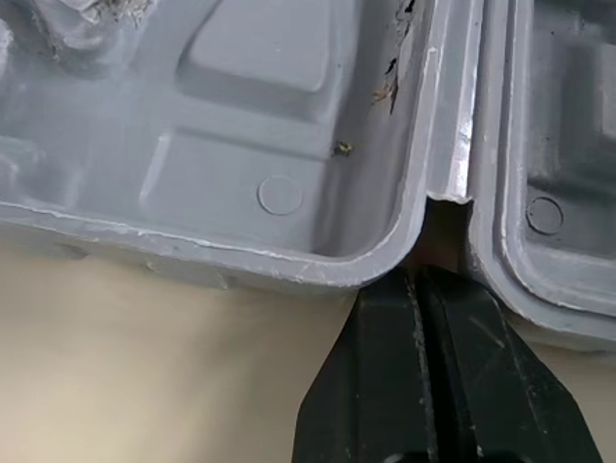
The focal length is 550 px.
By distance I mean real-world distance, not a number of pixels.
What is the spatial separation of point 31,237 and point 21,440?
0.035 m

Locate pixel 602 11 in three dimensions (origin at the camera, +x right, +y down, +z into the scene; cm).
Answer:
(6.9, -5.2, 12.1)

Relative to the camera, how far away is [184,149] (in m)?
0.106

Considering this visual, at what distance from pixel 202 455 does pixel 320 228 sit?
43mm

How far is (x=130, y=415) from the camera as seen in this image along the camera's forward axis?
0.096 m

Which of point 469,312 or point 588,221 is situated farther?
point 588,221

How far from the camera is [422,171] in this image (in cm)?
8.2

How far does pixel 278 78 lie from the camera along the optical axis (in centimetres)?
10.8

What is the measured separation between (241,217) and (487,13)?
58 millimetres

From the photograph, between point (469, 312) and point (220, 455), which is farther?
point (220, 455)

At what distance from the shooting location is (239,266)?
80 millimetres

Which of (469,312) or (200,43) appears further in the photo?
(200,43)

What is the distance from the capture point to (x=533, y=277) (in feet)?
0.248

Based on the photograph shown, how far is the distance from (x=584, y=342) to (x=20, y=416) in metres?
0.093

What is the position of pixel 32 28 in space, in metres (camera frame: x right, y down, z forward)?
(-0.052, -0.038, 0.108)

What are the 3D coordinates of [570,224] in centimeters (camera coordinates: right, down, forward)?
(5.1, -0.1, 10.2)

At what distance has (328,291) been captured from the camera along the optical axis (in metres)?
0.083

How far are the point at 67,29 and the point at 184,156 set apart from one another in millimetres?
32

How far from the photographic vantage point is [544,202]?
10.2 cm

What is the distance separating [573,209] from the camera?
10.3 centimetres
